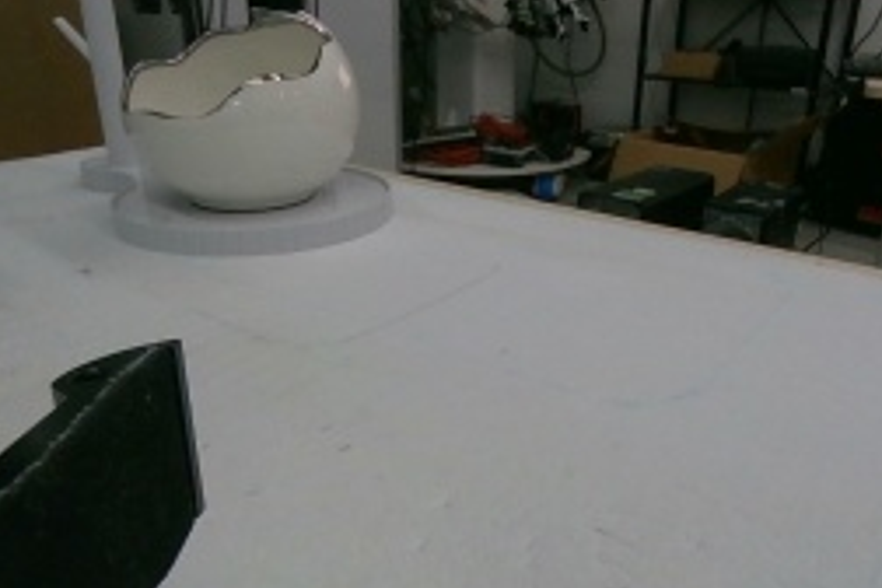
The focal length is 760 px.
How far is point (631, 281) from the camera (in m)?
0.360
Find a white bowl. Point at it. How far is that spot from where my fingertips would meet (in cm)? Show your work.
Where the fingertips would meet: pixel (534, 397), depth ≈ 11.2 cm
White bowl: pixel (243, 110), depth ≈ 38.2 cm
Forward = object depth - fingertip depth = 38.2 - 11.2 = 27.0 cm
Right of the fingertips ≈ -12.5 cm
Down from the fingertips ≈ -12.5 cm
Straight-line distance = √(forward² + right² + down²) = √(27.0² + (-12.5)² + (-12.5)²) = 32.3 cm
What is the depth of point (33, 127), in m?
1.208
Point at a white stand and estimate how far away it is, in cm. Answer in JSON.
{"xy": [106, 173], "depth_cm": 52.8}
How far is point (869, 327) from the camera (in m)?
0.312
